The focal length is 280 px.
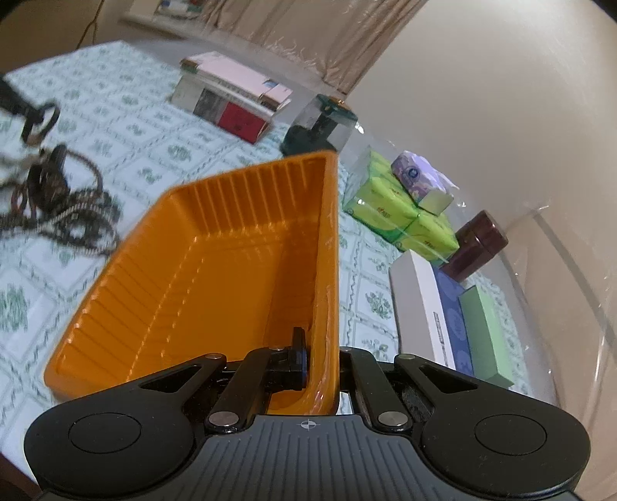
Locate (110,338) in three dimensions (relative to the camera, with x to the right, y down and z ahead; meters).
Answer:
(-0.140, 0.051, 0.165)

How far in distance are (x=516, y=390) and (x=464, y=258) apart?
0.38 metres

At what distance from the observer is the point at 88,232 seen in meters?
0.24

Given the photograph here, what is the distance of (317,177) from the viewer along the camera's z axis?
24.7cm

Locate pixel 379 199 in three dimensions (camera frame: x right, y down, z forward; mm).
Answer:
(135, -128, 527)

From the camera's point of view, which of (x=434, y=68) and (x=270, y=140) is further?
(x=434, y=68)

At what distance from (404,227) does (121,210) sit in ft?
1.63

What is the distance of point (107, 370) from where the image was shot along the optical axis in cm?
15.5

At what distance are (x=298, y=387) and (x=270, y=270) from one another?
0.14 m

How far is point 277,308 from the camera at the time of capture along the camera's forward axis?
0.643 ft

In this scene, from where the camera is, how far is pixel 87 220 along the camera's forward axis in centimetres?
24.1

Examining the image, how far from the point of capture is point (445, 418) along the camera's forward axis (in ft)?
0.17

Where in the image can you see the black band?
(40, 123)

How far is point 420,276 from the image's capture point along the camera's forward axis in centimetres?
44.3

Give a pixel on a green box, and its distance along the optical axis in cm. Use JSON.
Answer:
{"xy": [486, 335], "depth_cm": 39.4}

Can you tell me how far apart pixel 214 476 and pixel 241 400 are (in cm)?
2.6

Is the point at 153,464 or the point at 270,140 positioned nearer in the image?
the point at 153,464

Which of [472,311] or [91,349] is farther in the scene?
[472,311]

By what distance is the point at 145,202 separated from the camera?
31.1cm
